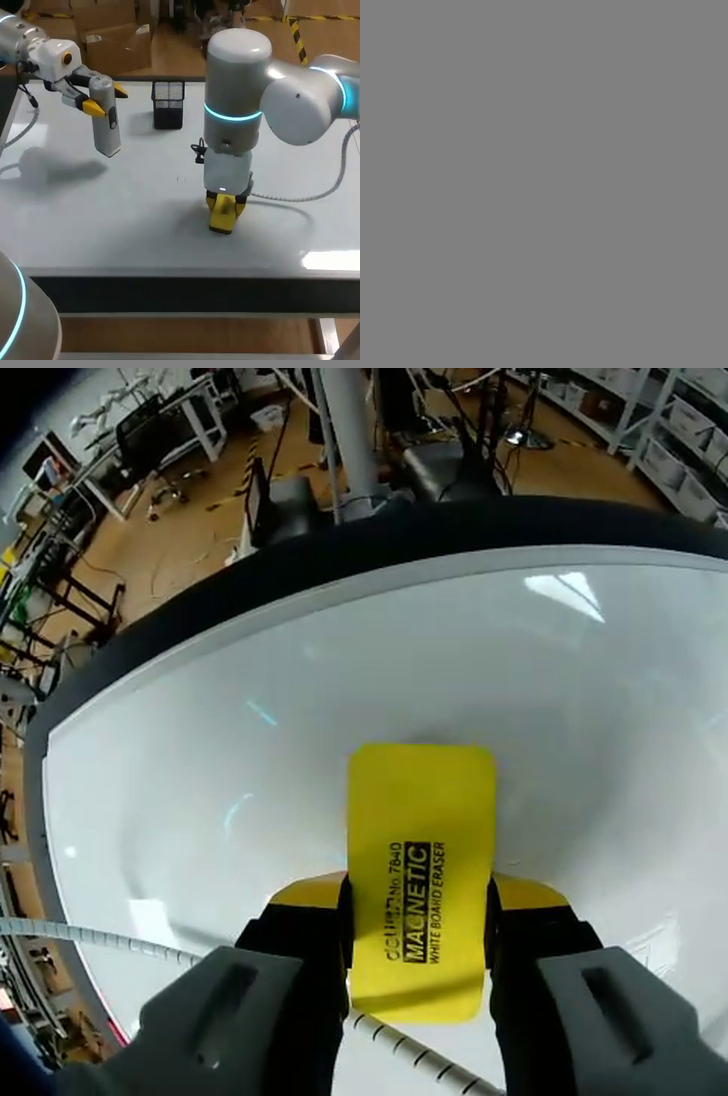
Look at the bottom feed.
the eraser seen at (421, 877) camera range (mm):
87
the point at (186, 826) depth (mm):
147
nearer of the point at (445, 517) and the point at (489, 838):
point at (489, 838)
